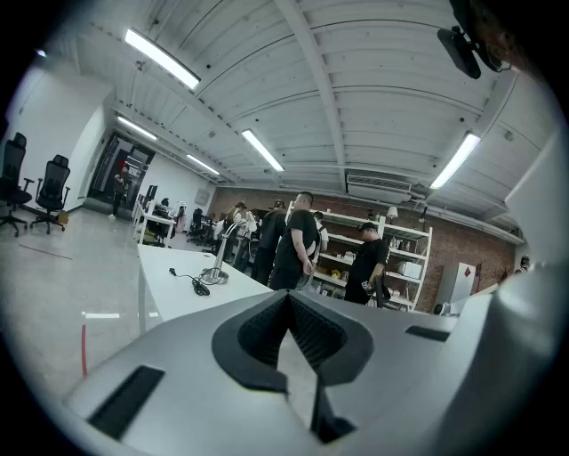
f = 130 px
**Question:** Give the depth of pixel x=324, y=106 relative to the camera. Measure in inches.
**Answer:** 47.6in

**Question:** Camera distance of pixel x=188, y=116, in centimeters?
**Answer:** 190.9cm

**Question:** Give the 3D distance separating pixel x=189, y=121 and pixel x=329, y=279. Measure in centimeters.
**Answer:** 445.2cm

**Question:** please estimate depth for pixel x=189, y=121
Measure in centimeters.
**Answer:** 207.2cm

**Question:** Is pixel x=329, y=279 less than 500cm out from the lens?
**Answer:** Yes

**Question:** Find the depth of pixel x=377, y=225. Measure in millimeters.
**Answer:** 2146mm

